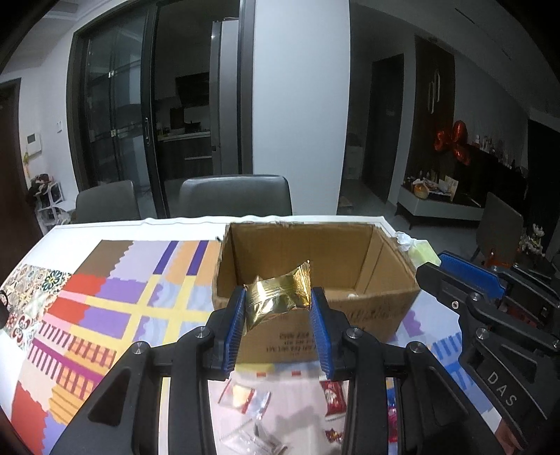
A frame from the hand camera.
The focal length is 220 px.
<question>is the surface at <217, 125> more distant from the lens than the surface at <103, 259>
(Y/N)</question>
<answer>Y.</answer>
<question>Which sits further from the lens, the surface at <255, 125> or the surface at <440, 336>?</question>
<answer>The surface at <255, 125>.</answer>
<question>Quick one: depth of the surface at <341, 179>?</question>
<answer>1.365m.</answer>
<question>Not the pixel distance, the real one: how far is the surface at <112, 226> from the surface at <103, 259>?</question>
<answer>0.208m.</answer>
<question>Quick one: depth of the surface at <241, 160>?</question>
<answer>1.267m.</answer>
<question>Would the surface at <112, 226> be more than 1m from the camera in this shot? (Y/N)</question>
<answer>N.</answer>
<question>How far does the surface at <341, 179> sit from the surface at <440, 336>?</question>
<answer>1.237m.</answer>
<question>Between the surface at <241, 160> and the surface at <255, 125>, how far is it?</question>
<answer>0.237m.</answer>
